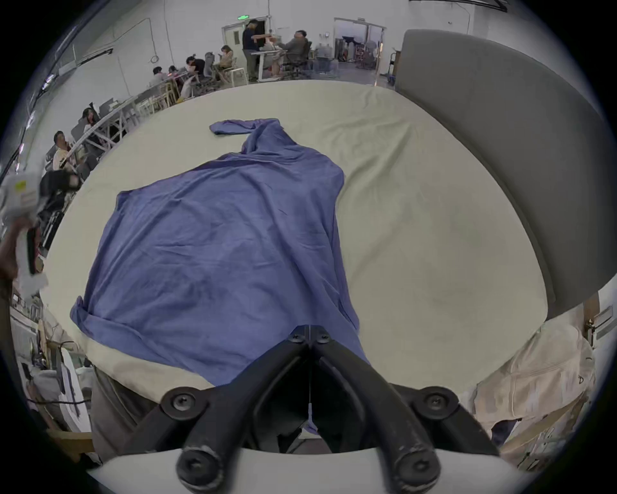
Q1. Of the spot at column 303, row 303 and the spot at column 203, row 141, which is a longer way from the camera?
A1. The spot at column 203, row 141.

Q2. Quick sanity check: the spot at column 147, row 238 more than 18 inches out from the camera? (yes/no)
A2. No.

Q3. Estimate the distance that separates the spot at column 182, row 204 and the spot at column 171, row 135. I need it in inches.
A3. 18.9 inches.

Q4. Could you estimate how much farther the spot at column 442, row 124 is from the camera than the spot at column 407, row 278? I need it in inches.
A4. 13.1 inches.

